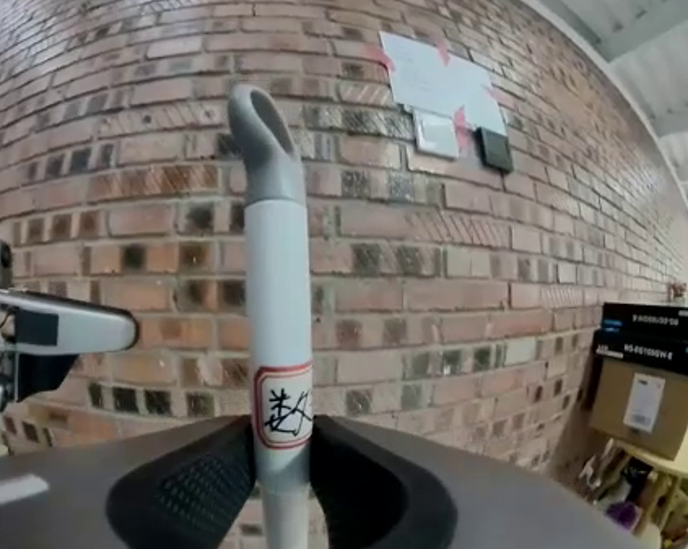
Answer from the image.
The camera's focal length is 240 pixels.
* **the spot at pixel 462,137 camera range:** 0.47 metres.
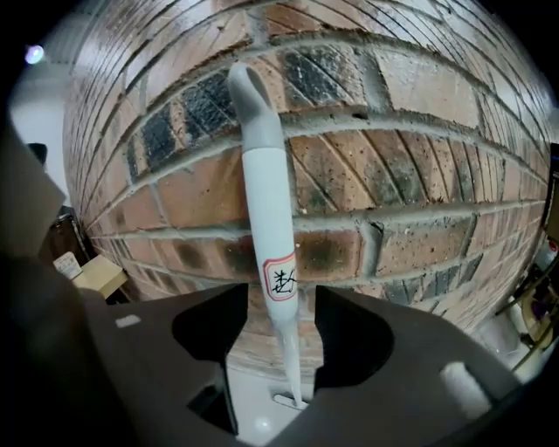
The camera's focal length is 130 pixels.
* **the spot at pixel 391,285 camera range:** 0.09 metres.
